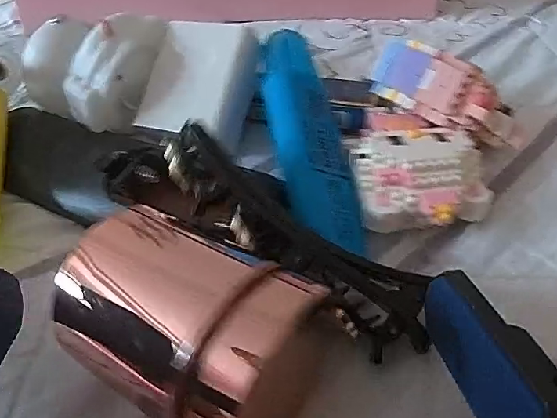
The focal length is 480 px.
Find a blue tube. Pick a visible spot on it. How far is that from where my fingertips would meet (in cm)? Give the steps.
Where the fingertips would meet: at (223, 270), depth ≈ 12.9 cm
Blue tube: at (312, 141), depth ≈ 16.1 cm
Forward = object depth - fingertip depth = 16.1 - 12.9 = 3.2 cm
Right of the fingertips ≈ 3.0 cm
Down from the fingertips ≈ -3.5 cm
Total distance = sqrt(forward^2 + right^2 + down^2) = sqrt(3.2^2 + 3.0^2 + (-3.5)^2) = 5.6 cm
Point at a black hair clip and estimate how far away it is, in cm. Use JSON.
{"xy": [293, 236], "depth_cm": 12.2}
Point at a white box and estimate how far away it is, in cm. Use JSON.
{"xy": [207, 78], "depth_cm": 18.4}
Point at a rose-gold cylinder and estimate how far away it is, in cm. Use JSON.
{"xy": [183, 330], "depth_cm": 8.7}
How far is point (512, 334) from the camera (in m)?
0.08
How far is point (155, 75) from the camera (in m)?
0.19
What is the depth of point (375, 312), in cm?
11.1
